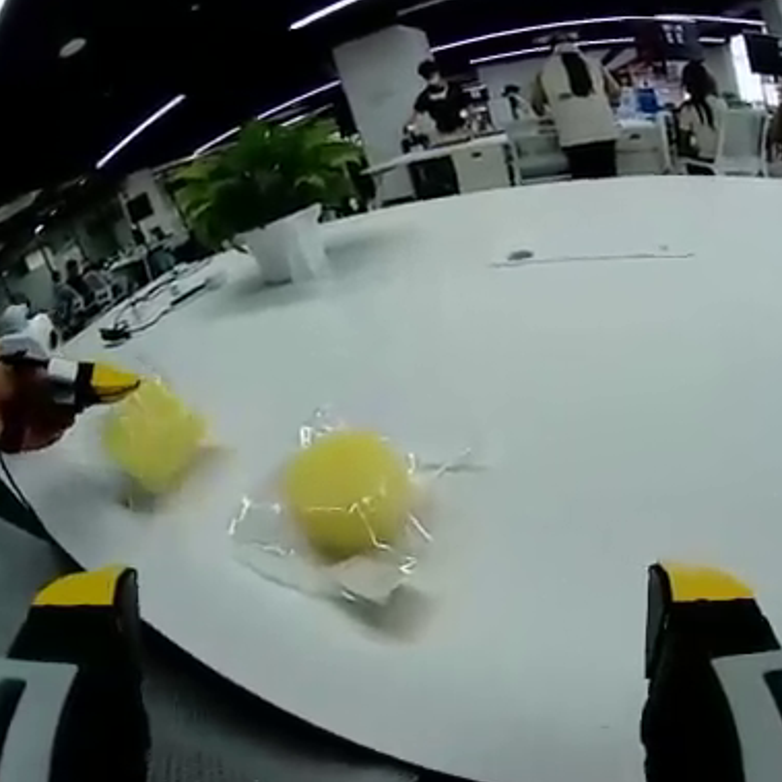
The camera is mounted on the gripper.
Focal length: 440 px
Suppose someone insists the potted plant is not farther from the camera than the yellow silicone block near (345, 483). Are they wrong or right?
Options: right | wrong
wrong
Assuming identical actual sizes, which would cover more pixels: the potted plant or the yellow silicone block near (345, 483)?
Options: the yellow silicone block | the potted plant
the yellow silicone block
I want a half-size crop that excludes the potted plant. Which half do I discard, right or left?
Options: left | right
left
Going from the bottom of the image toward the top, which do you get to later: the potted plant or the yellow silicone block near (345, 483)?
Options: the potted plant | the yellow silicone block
the potted plant
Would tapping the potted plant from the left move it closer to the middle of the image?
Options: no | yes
yes
